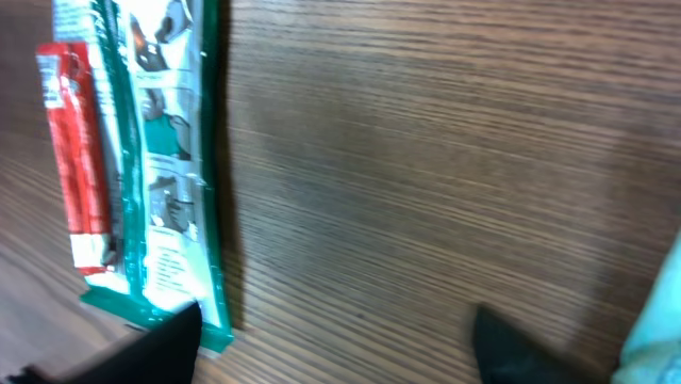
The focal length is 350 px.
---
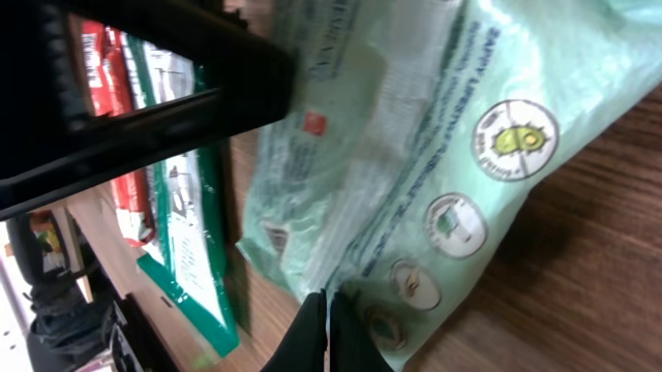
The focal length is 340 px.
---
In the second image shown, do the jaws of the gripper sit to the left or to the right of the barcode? right
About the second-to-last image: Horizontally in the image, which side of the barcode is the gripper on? right
